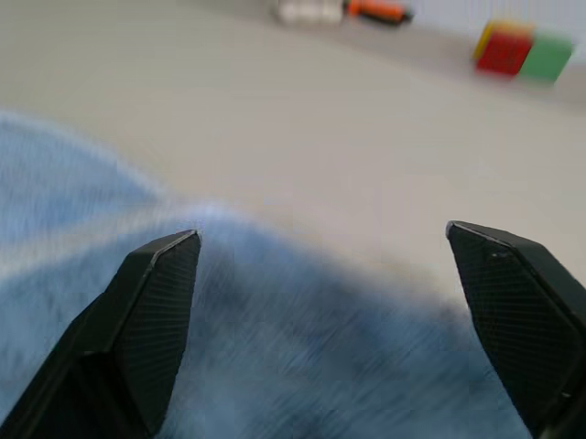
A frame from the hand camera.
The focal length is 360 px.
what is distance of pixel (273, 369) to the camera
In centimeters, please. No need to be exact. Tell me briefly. It's about 11 centimeters away.
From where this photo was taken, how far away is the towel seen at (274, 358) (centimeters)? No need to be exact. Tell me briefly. Roughly 11 centimeters.
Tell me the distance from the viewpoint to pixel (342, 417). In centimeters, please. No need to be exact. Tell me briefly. About 10 centimeters.
